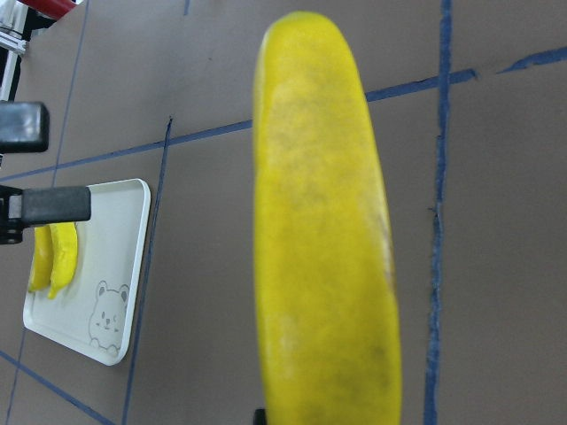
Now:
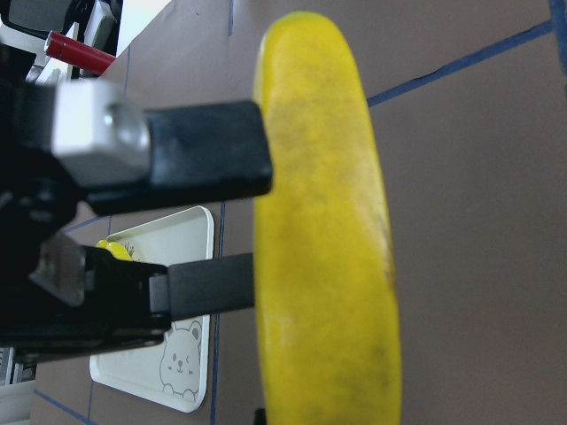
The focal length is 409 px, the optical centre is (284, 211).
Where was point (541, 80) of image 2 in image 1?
[422, 127]
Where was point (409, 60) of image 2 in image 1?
hidden
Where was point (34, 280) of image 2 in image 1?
moved
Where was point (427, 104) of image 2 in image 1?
hidden
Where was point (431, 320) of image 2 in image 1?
hidden
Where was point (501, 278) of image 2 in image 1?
hidden
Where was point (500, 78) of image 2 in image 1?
[393, 118]
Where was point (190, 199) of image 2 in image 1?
moved
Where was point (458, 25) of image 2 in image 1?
[372, 61]
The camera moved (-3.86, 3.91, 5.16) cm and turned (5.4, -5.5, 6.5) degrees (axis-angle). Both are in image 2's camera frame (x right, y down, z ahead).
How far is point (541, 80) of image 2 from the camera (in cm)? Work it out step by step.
Same point in image 1: (422, 127)
Lens distortion: small
Without the rotation = (422, 127) rotated by (-5.4, 5.5, -6.5) degrees = (456, 147)
Disparity in x = 456 - 541 = -85 px
Pixels from centre = 456 - 284 = 172 px
Depth = (focal length * move right - pixels from centre * move ahead) / disparity = (409 * (-3.86) - 172 * 5.16) / (-85) = (-1578.74 - 887.52) / (-85) = -2466.26 / (-85) = 29.0 cm
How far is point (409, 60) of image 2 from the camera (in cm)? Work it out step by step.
Same point in image 1: hidden, so can't triangulate
Estimated depth: about 36.8 cm
